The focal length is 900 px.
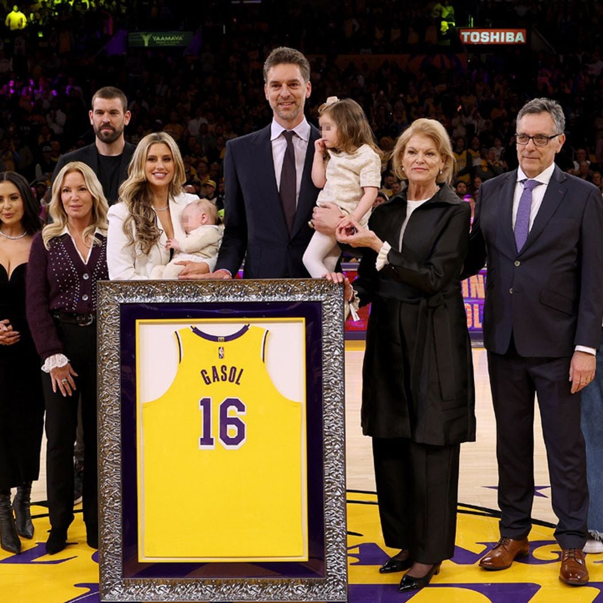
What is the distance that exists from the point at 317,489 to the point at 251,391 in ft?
1.42

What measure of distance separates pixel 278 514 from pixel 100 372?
834mm

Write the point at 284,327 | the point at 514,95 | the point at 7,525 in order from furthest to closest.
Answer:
the point at 514,95 → the point at 7,525 → the point at 284,327

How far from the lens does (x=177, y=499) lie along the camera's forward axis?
3.34m

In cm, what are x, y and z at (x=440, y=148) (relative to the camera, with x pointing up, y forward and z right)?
(58, 344, 53)

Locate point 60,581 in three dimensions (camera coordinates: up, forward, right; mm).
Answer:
(-1101, 3552, -949)

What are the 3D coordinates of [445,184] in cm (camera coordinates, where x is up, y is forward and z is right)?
(46, 356, 57)

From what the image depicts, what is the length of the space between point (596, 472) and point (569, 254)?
1010 mm

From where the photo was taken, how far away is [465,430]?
3.47 meters

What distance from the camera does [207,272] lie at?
3561 millimetres

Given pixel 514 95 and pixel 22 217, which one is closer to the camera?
pixel 22 217

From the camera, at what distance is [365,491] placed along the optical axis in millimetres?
4803

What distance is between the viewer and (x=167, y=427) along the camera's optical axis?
3.34 meters

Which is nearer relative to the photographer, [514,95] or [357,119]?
[357,119]

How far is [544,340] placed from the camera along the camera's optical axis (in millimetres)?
3545

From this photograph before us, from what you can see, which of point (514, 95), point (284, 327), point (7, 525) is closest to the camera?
point (284, 327)

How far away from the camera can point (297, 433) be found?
10.9ft

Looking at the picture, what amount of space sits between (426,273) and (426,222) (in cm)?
25

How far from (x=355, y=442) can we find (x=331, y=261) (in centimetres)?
242

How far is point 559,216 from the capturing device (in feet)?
11.6

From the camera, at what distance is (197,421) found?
11.0 ft

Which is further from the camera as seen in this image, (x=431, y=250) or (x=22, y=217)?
(x=22, y=217)

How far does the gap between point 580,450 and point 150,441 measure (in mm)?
1701
